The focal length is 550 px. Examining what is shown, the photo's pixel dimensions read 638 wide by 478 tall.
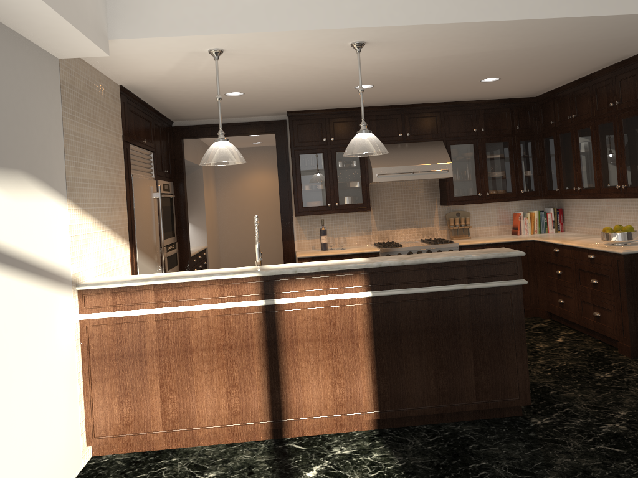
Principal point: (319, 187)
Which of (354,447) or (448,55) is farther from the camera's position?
(448,55)

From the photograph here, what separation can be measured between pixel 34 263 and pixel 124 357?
0.91 meters

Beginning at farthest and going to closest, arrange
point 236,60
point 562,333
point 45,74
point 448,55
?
point 562,333 → point 448,55 → point 236,60 → point 45,74

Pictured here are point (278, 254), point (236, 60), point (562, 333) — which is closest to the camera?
point (236, 60)

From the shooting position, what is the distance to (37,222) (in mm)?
2927

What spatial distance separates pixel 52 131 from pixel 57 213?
48 cm

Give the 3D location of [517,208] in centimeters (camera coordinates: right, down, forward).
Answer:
(252, 27, 698)

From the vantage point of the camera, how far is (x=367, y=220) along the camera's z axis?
6863 mm

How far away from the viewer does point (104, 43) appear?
3.30 metres

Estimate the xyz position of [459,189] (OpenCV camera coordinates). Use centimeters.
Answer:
(170, 3, 665)

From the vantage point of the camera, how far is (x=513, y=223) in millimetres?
6934

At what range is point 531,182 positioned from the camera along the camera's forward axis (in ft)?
22.0

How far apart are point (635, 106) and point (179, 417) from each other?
4496 millimetres

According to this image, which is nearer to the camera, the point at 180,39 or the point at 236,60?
the point at 180,39

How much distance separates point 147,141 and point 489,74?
11.1ft

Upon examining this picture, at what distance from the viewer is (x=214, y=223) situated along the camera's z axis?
963 centimetres

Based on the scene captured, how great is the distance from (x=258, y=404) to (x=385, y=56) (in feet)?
8.74

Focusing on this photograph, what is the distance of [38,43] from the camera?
3056 millimetres

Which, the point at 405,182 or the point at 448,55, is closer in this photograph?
the point at 448,55

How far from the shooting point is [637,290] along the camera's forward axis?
4679 mm

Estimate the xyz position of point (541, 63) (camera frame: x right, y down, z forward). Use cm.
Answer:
(198, -110, 489)

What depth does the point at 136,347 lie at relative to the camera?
343 centimetres

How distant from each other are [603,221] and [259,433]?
4.44 metres
